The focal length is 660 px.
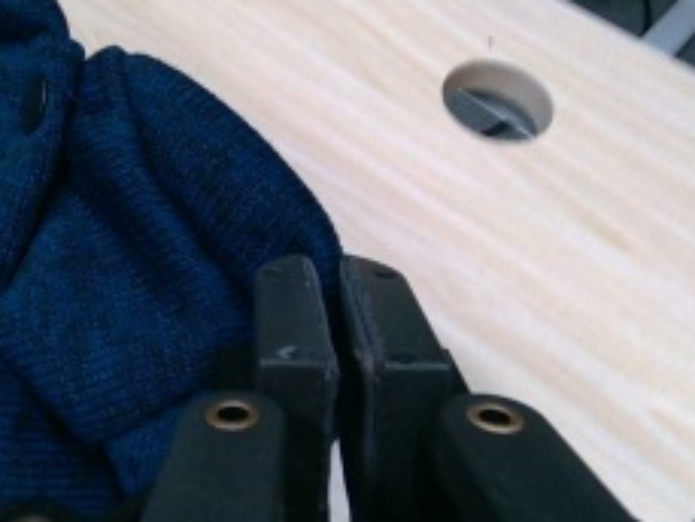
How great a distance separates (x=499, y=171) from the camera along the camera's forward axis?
0.288m

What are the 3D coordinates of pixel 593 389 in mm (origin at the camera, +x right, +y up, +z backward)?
(84, -45, -242)

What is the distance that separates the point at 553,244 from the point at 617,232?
0.028 metres

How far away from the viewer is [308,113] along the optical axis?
0.943ft

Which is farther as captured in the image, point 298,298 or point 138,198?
point 138,198

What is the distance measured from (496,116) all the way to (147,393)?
0.821 ft

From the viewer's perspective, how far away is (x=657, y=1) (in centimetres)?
160.1

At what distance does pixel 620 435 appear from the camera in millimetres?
235

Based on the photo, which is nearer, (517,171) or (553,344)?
(553,344)

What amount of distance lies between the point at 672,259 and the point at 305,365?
0.793 ft

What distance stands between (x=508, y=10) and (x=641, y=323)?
0.173 m

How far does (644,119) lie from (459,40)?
9.1 cm

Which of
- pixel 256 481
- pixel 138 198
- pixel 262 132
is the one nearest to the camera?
pixel 256 481

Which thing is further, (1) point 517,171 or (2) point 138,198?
(1) point 517,171

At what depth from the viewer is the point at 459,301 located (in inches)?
9.92

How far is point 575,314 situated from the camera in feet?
0.843

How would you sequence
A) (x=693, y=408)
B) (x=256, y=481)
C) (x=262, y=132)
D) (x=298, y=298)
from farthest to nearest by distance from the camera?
(x=262, y=132), (x=693, y=408), (x=298, y=298), (x=256, y=481)

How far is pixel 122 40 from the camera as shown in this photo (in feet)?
0.962

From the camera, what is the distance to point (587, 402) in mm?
239

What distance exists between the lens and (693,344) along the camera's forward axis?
25.9 centimetres

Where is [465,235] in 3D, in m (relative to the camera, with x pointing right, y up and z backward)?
(0.045, 0.010, -0.268)

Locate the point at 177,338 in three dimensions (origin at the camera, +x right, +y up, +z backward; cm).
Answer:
(-2.8, -1.3, -10.5)

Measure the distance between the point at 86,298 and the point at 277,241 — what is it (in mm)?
34
